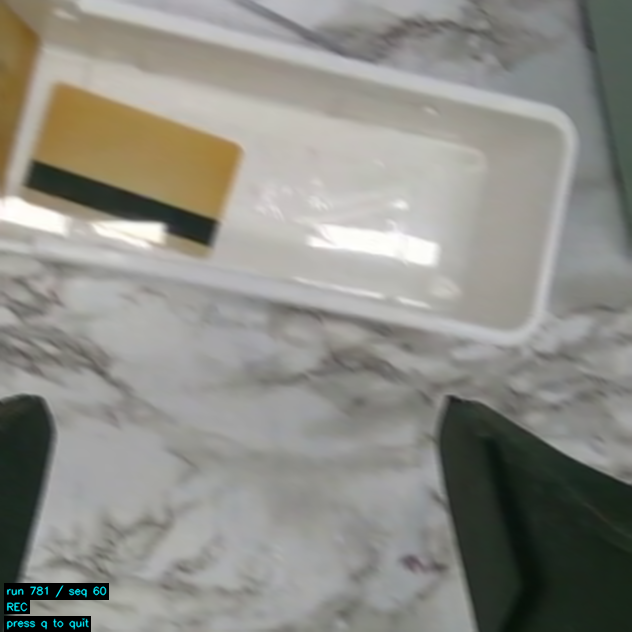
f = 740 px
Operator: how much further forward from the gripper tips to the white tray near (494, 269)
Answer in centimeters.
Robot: 15.3 centimetres
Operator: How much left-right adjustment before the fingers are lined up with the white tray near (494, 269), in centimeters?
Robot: right by 10.6 centimetres
